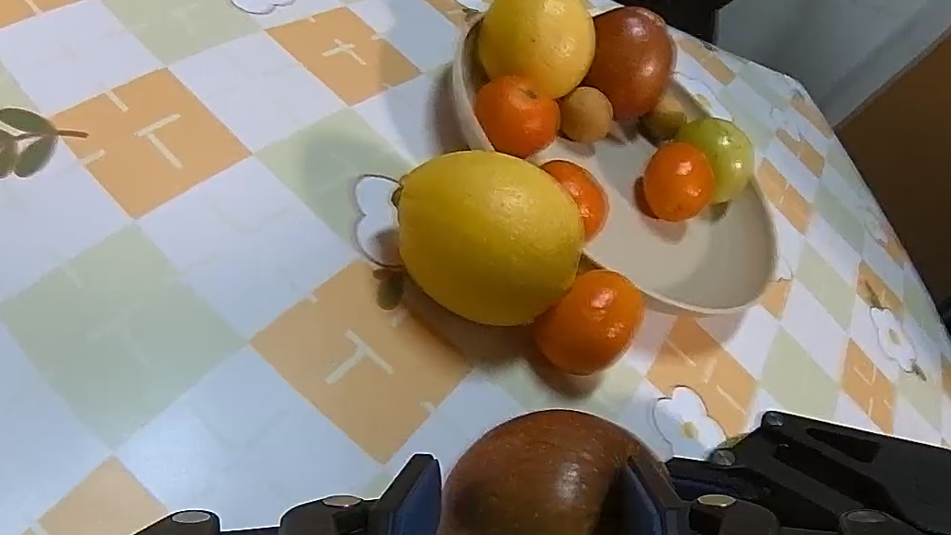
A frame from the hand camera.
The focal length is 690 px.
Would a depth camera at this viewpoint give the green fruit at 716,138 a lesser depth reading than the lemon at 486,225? No
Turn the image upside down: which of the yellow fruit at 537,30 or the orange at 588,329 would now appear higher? The orange
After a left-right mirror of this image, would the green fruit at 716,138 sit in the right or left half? Left
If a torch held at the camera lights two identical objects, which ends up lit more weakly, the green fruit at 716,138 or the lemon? The green fruit
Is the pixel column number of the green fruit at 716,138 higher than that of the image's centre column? Yes
